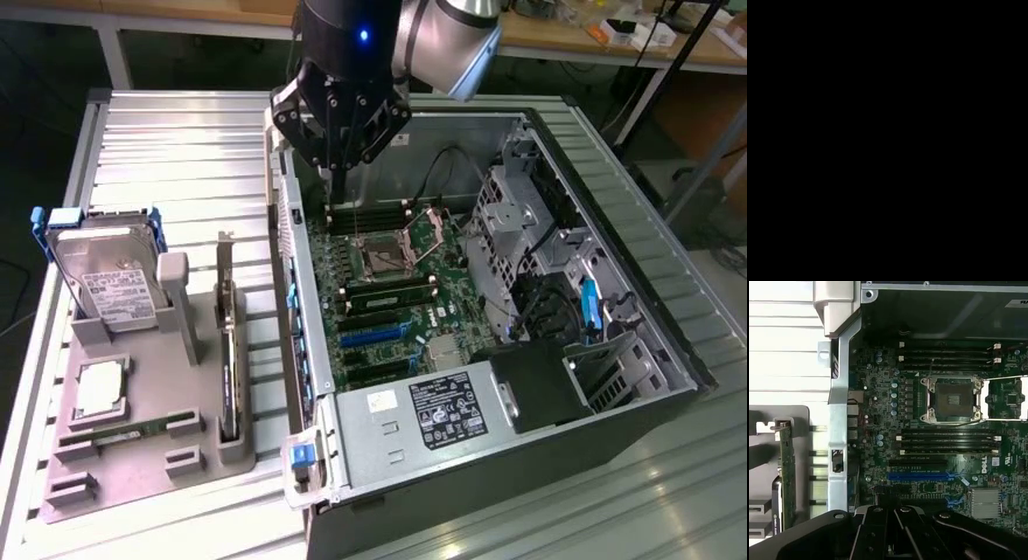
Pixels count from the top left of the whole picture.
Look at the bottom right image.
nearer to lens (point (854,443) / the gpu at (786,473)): the gpu at (786,473)
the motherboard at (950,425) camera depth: 35.6 cm
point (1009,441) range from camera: 36.6 cm
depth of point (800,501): 35.2 cm
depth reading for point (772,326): 35.0 cm
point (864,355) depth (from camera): 34.5 cm
